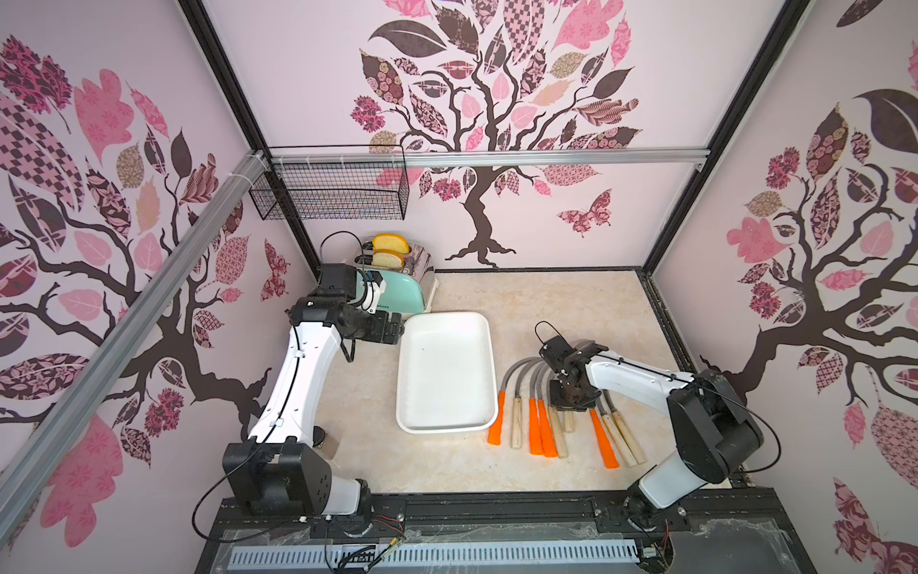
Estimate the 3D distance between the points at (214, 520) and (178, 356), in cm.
38.4
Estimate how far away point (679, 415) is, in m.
0.467
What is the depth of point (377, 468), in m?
0.827
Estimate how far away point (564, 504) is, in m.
0.780
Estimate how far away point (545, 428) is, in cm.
87.1
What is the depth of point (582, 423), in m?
0.887
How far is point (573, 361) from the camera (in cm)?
66.6
